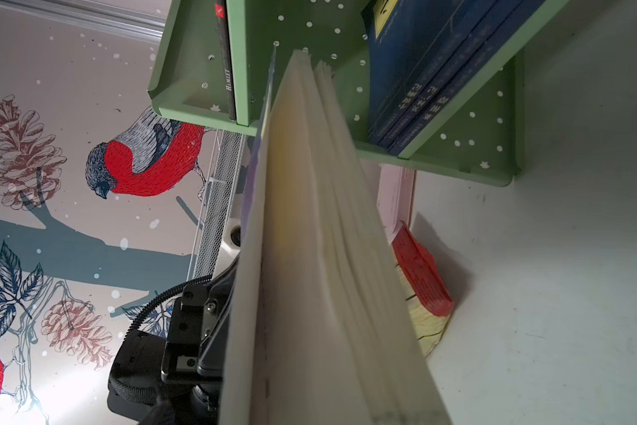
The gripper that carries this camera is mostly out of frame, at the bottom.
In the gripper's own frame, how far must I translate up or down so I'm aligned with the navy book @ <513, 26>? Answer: Up 11.4 cm
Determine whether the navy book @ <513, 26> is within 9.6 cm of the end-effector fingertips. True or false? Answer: False
